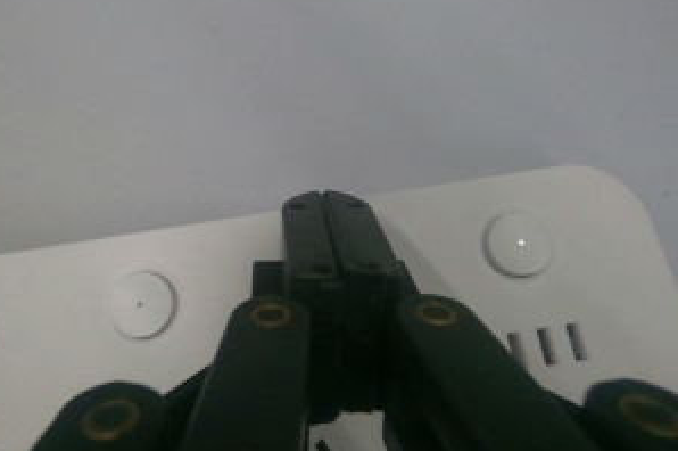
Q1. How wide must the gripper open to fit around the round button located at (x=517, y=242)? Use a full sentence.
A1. The real-world width of the round button located at (x=517, y=242) is close to 14 millimeters.

